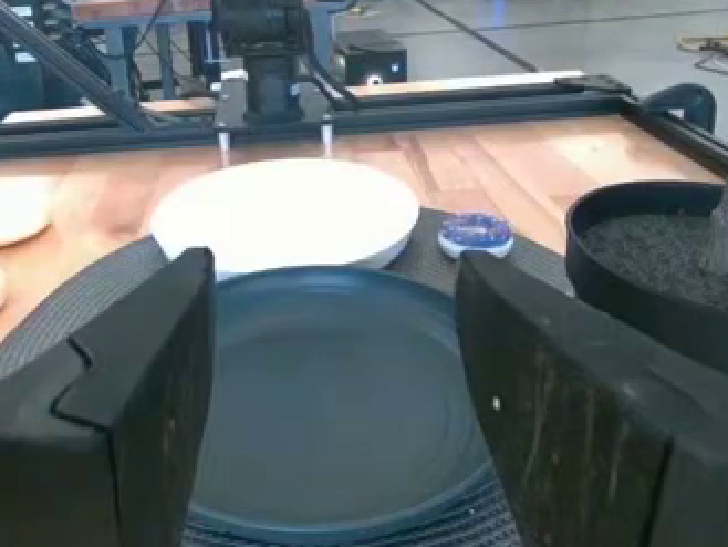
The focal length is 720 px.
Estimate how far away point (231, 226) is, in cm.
52.8
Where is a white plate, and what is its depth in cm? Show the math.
Pixel: (282, 213)
Endpoints: (151, 226), (418, 207)
Span in the image = sqrt((418 - 151)^2 + (226 - 207)^2) = 268 px
Real span ≈ 19.4 cm
Distance from the camera = focal length * real span / span in the image = 720 * 19.4 / 268 = 52.1 cm
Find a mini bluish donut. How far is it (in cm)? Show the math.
Pixel: (474, 231)
Endpoints: (439, 235), (512, 235)
Span in the image = 512 - 439 = 73 px
Real span ≈ 4.9 cm
Distance from the camera = focal length * real span / span in the image = 720 * 4.9 / 73 = 48.3 cm
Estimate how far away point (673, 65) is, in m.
3.160
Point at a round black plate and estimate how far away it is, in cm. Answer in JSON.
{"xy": [341, 446], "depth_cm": 32.5}
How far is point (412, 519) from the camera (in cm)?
26.6
